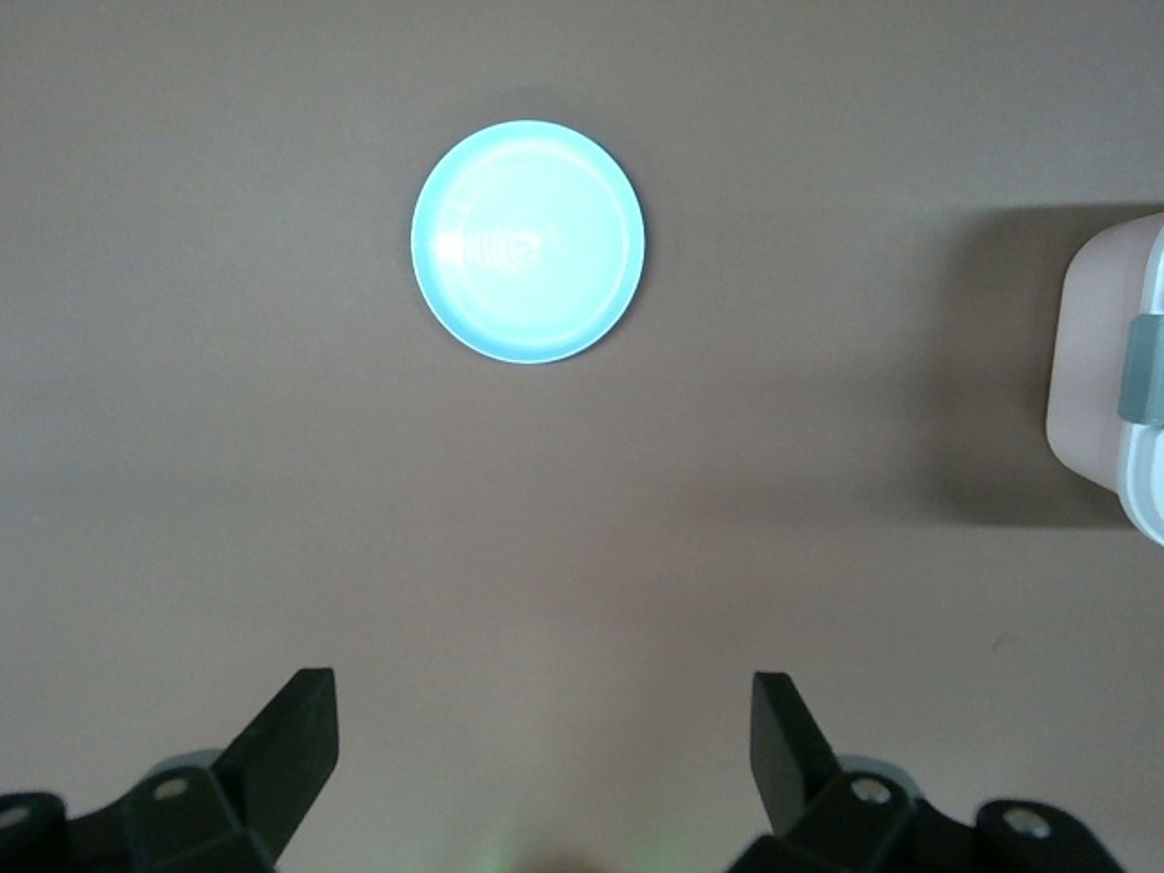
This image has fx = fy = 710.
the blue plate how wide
around 18.5 cm

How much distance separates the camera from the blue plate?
around 56.1 cm

